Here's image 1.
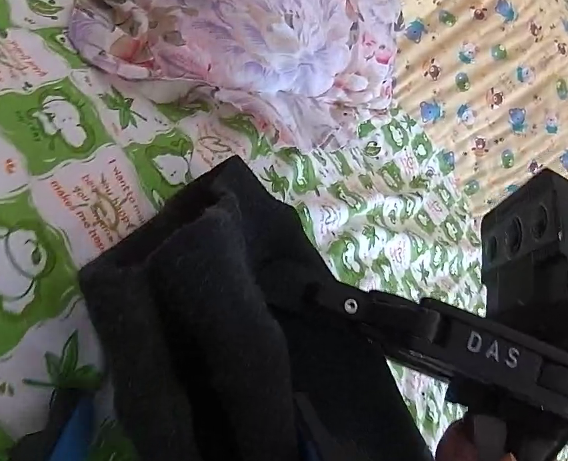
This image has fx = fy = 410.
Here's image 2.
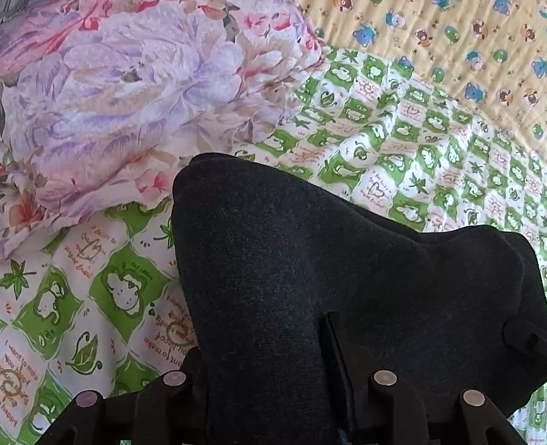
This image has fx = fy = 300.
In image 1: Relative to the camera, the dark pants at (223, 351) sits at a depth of 0.098 m.
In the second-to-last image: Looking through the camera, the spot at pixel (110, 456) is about 0.095 m away.
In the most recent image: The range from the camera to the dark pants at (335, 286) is 0.126 m.
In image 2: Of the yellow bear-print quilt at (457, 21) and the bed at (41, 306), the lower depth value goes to the bed.
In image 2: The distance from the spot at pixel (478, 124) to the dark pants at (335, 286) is 0.434 m.
